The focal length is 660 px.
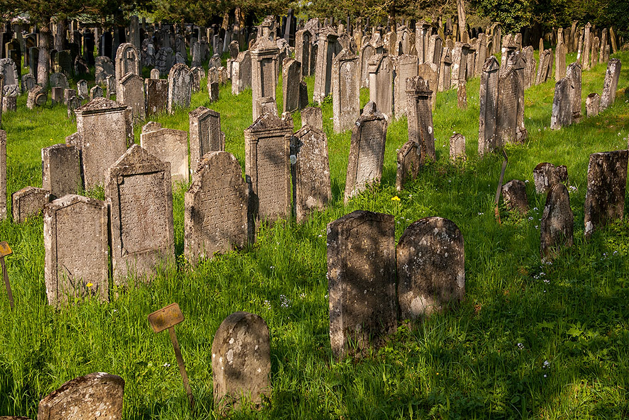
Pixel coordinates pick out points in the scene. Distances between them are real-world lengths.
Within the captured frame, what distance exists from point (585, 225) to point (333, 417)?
14.5 ft

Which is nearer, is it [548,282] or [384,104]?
[548,282]

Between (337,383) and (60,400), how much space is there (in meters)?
2.03

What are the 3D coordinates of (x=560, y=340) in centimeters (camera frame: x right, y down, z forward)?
(199, 105, 530)

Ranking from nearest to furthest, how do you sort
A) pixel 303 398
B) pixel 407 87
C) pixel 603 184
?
pixel 303 398
pixel 603 184
pixel 407 87

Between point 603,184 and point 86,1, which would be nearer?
point 603,184

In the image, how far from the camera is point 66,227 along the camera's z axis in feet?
20.2

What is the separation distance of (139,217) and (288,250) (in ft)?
5.51

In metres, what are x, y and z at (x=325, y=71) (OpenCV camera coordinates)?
(0.30, -3.78, 17.97)

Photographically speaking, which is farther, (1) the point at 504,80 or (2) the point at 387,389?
(1) the point at 504,80

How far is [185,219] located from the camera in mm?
7148

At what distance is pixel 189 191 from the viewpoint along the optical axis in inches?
279

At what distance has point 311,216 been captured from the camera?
28.4ft

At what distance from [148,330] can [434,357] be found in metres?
2.45

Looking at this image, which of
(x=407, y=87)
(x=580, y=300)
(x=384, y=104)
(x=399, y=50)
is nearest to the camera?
(x=580, y=300)

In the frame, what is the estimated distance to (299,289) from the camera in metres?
6.54

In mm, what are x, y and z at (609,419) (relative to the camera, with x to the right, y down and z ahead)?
(1957, 1387, 4363)

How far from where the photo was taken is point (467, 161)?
10.9 meters

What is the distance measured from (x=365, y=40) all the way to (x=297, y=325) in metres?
19.9

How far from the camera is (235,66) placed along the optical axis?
19422 millimetres

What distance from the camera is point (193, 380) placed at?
195 inches

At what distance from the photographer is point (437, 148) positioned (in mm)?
12641

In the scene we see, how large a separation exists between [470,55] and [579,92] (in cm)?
854
